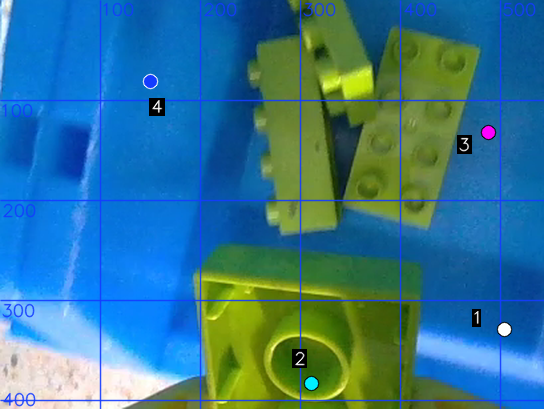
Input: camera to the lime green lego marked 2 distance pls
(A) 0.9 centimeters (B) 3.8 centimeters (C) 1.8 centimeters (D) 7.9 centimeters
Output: D
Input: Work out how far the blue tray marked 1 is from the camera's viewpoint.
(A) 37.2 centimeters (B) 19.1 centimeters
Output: B
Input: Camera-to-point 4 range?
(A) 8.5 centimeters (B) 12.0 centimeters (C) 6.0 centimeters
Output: B
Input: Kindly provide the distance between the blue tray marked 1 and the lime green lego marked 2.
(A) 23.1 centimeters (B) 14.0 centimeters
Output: B
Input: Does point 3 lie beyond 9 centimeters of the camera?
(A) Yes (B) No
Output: A
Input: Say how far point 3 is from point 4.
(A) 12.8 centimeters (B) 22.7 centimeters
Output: A
